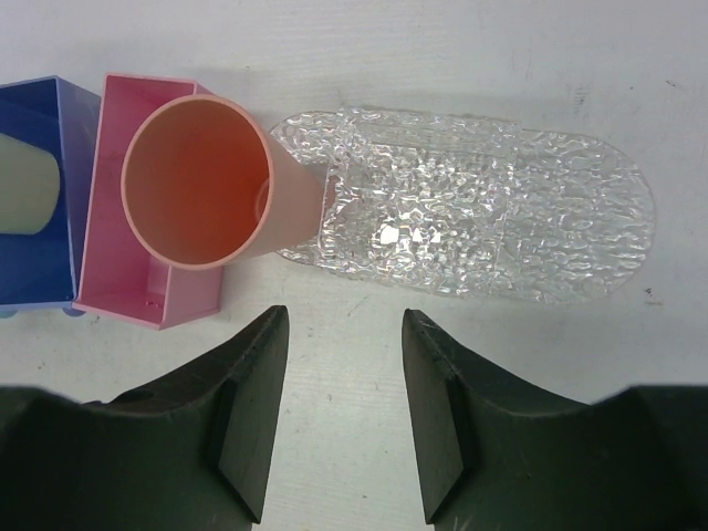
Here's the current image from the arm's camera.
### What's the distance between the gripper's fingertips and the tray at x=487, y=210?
19.1 cm

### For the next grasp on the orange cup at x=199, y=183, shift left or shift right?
left

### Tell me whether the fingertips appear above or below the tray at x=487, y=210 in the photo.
below

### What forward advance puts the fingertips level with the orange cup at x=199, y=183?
13.7 cm

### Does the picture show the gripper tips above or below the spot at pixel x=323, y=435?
above

